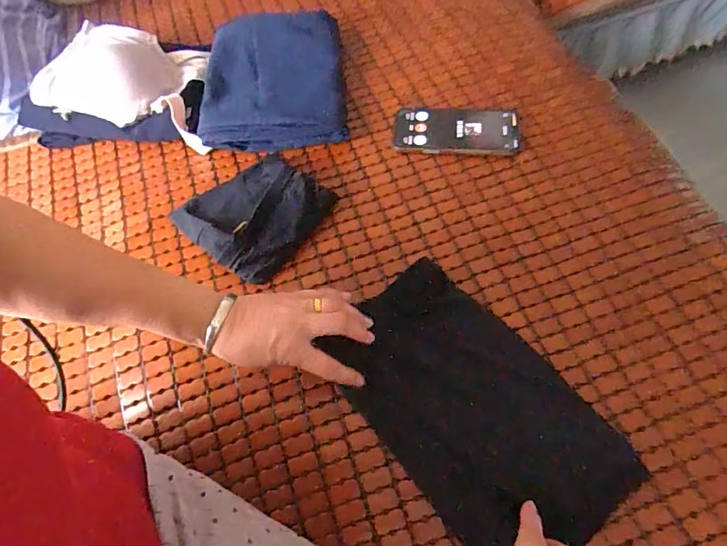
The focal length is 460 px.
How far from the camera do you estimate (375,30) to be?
0.750m

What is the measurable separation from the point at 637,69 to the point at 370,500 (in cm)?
114.8

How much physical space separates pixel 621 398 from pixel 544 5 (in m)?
0.782

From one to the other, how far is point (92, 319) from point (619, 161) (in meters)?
0.601

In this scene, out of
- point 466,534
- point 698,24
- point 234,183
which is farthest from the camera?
point 698,24

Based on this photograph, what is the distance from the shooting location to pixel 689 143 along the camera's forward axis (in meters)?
0.905

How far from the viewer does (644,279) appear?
0.491 meters

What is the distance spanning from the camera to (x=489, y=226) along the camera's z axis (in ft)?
1.759

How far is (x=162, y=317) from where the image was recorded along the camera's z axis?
15.43 inches

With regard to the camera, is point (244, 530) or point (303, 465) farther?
point (303, 465)

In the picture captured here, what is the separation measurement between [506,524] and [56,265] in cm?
41.2

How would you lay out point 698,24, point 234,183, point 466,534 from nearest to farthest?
point 466,534
point 234,183
point 698,24

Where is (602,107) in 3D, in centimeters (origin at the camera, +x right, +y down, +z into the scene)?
(32.6, -22.6, 62.7)

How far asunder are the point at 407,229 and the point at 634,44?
2.944ft

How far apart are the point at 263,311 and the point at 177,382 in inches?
5.18

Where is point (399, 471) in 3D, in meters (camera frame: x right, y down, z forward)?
(0.032, 0.180, 0.417)

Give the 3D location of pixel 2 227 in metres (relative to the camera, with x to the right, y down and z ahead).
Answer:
(-0.253, -0.032, 0.323)

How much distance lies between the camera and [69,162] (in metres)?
0.635

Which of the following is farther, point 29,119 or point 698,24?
point 698,24

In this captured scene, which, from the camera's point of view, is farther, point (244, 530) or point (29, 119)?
point (29, 119)

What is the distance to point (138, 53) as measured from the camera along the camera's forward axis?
2.114ft

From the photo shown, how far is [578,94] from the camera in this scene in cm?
64.3

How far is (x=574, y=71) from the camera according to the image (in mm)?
681
